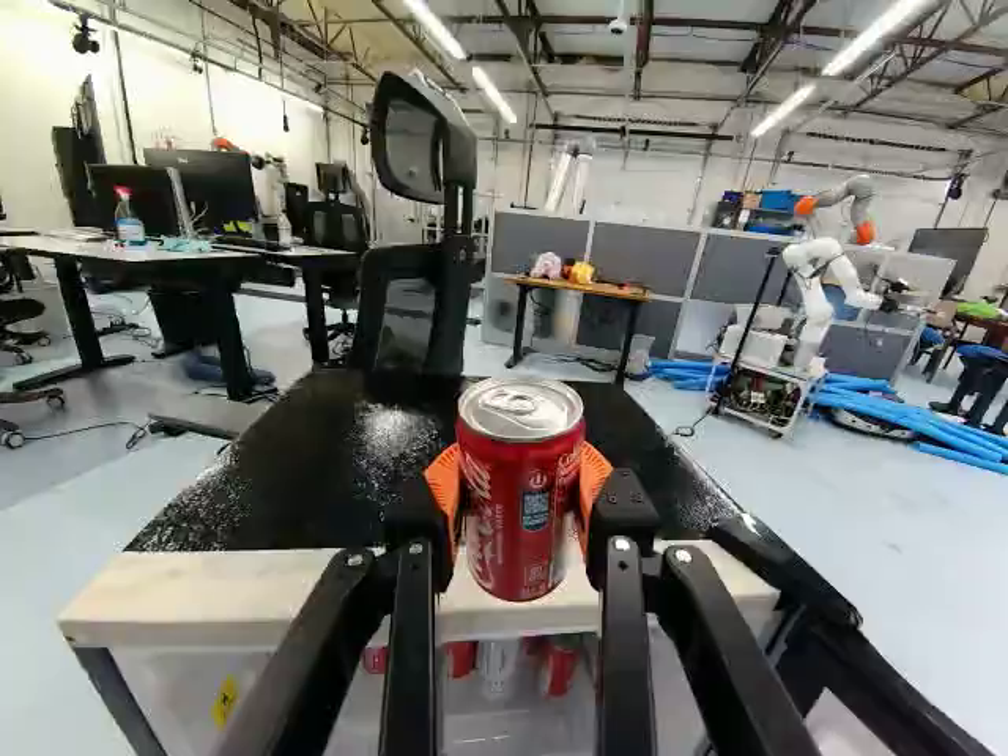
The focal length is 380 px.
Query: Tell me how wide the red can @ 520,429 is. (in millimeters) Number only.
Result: 44
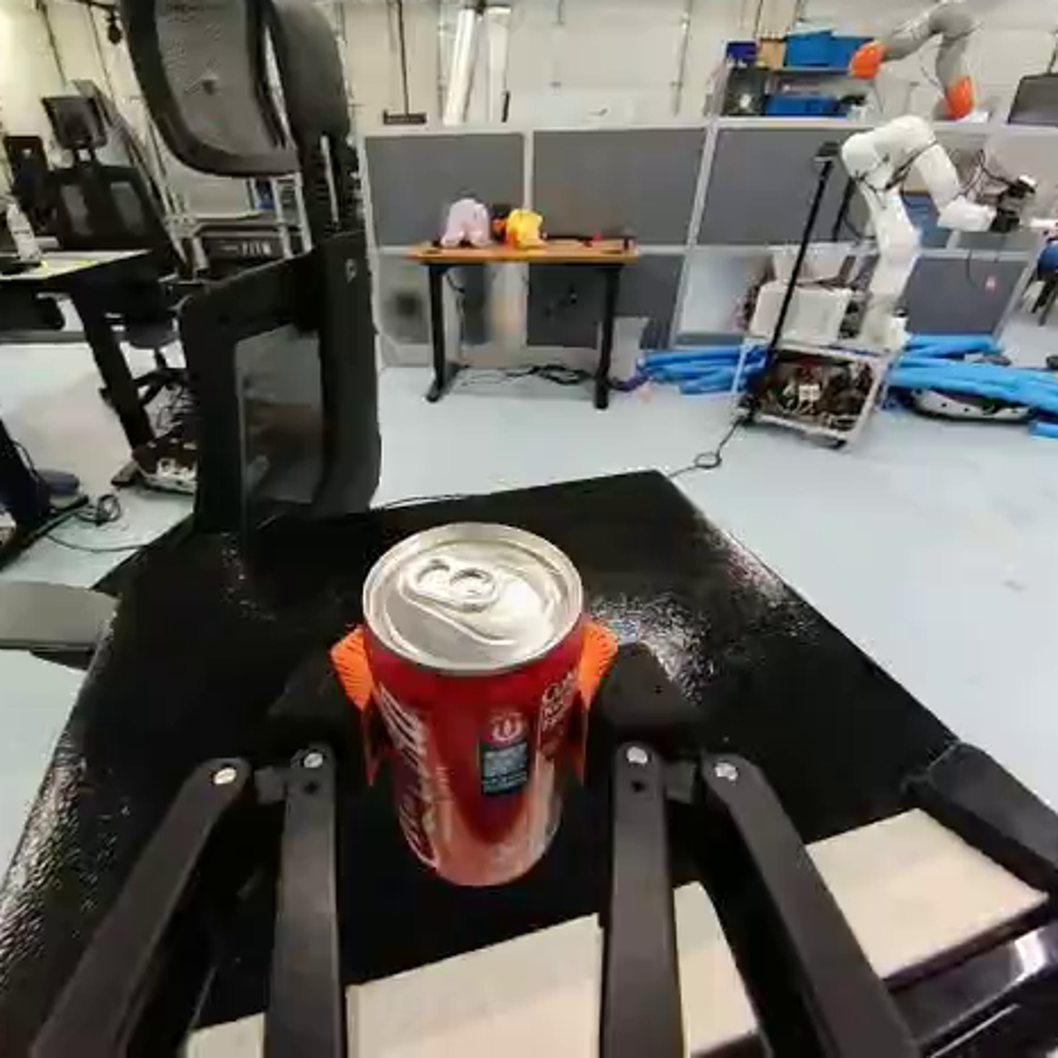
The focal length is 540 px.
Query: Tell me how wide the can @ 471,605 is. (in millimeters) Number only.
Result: 50
